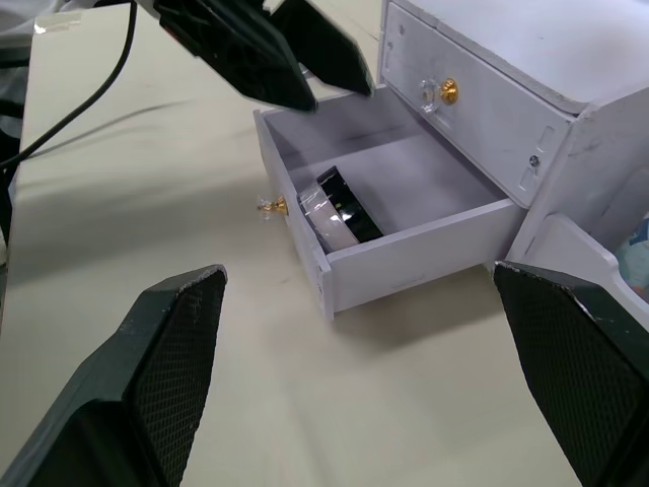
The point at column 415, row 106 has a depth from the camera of 26.4 centimetres.
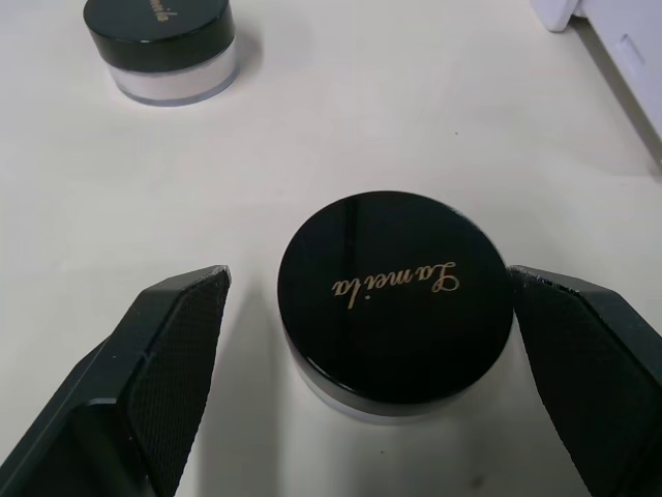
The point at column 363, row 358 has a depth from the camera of 8.0 centimetres.
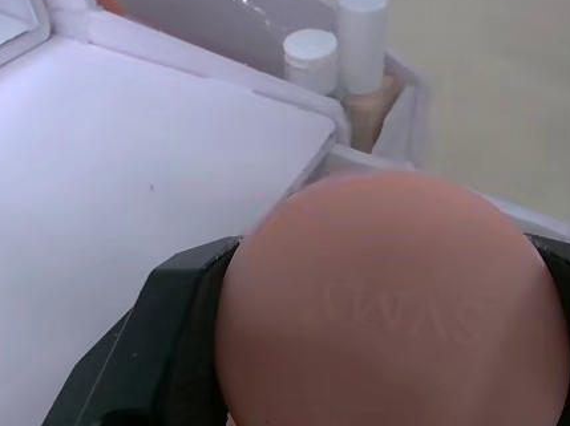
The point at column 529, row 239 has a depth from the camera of 8.9 centimetres.
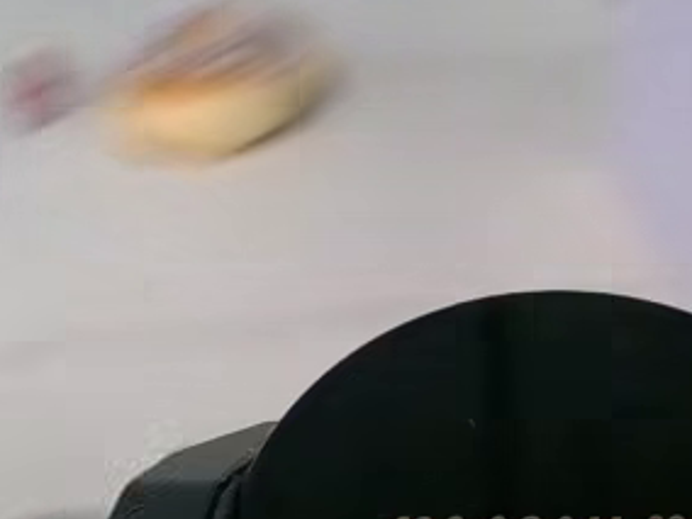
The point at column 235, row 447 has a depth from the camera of 8.3 centimetres.
